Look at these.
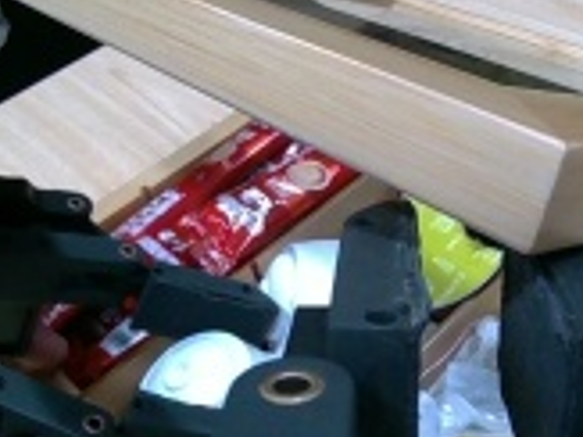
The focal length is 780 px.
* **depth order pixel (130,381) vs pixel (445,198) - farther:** pixel (130,381)
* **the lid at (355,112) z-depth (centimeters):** 9.4
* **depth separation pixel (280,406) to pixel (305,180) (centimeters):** 21.5
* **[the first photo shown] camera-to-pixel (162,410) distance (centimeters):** 19.7
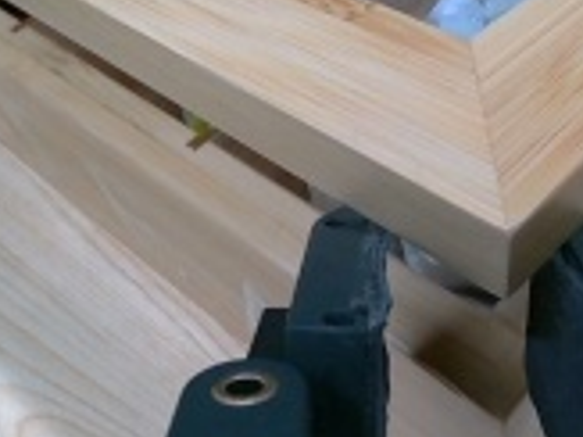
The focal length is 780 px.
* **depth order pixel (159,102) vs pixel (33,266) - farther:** pixel (33,266)
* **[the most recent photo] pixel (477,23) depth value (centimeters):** 16.4
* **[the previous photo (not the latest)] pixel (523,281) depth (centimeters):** 8.5
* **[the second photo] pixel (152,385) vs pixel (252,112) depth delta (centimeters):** 11.0
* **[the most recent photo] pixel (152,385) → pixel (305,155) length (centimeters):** 13.0
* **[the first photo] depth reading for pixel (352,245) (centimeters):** 9.3
